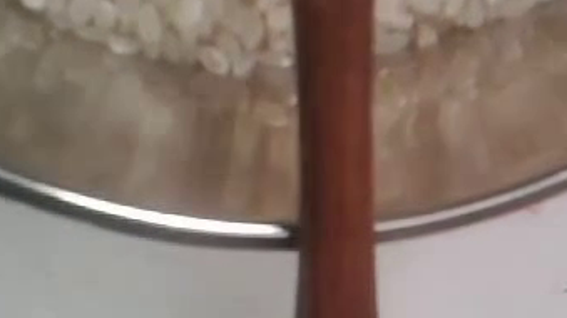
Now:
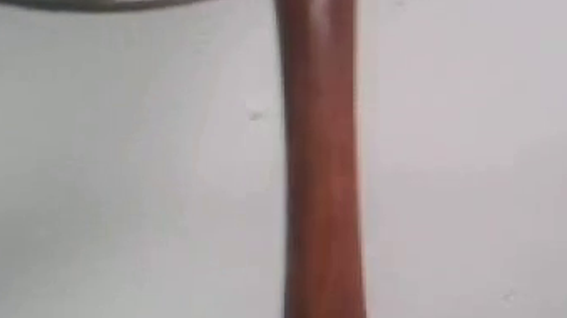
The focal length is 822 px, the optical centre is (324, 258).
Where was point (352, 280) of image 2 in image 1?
moved
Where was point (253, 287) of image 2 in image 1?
out of view
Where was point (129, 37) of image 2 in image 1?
[248, 256]
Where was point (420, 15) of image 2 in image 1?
out of view
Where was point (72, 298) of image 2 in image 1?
out of view
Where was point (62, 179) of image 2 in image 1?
out of view
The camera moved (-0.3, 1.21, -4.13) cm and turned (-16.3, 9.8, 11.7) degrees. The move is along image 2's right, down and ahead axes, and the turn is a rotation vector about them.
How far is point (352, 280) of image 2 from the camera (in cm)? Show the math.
In image 1: it moved, so can't triangulate
Estimated depth ≈ 10.4 cm
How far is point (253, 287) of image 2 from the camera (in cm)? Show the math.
In image 1: out of view, so can't triangulate
Estimated depth ≈ 33.0 cm
